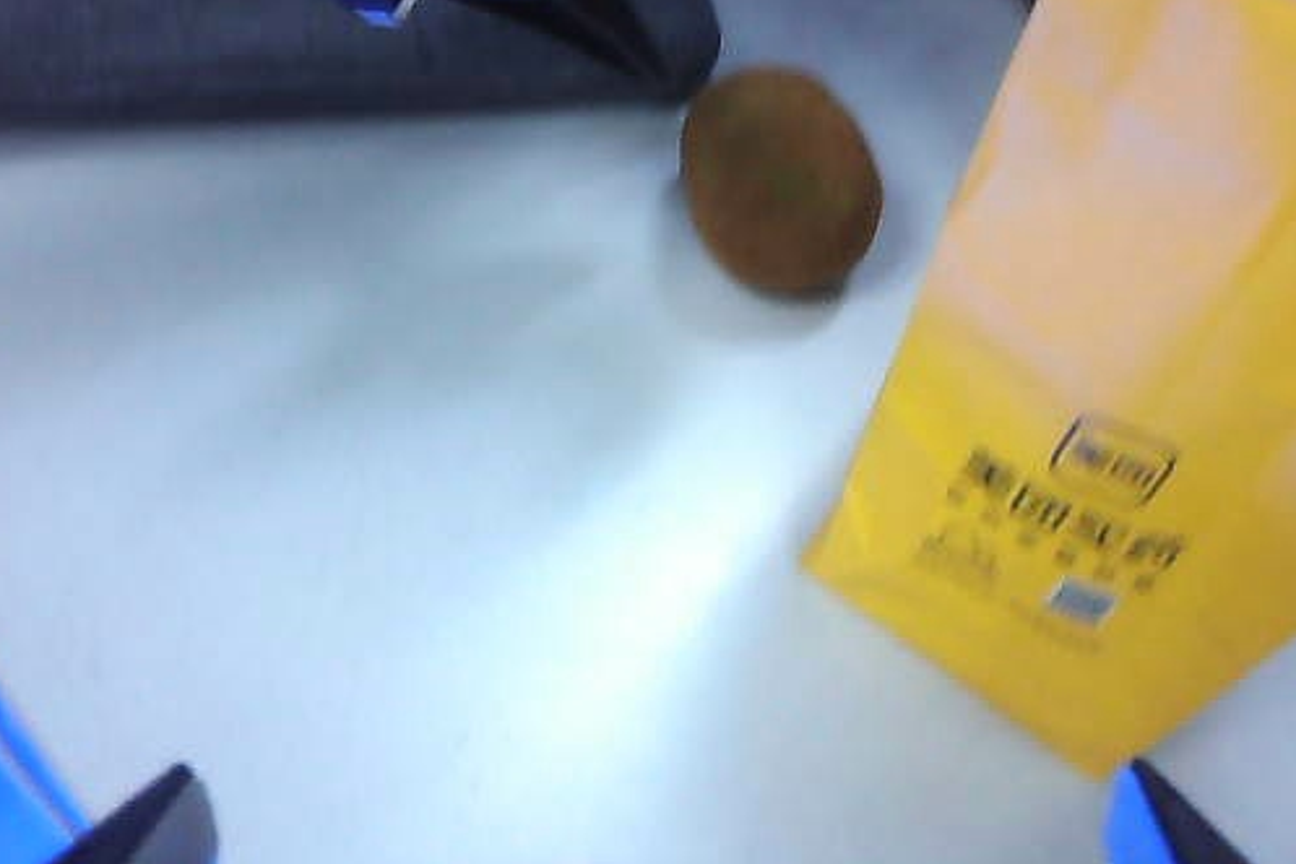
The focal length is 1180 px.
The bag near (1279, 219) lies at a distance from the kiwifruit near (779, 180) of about 185 millimetres.
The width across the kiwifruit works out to 61 millimetres.
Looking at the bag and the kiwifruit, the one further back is the kiwifruit.
